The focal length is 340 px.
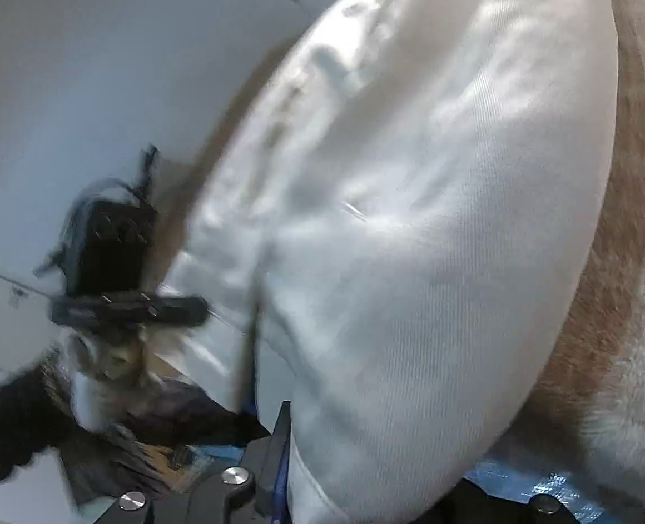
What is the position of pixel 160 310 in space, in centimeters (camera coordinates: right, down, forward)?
(-10.1, 2.7, 19.8)

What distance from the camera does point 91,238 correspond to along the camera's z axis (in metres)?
0.205

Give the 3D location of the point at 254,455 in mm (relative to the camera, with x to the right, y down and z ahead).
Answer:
(-19, 52, 82)

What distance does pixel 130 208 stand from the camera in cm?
23.3

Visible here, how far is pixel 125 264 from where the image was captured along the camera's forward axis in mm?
236

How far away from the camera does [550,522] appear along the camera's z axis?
4.7cm

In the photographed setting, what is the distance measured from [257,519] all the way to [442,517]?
0.043 metres

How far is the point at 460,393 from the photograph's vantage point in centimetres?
5.7

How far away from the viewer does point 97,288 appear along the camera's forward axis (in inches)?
8.40

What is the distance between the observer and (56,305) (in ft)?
0.597

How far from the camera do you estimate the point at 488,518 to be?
2.06 inches
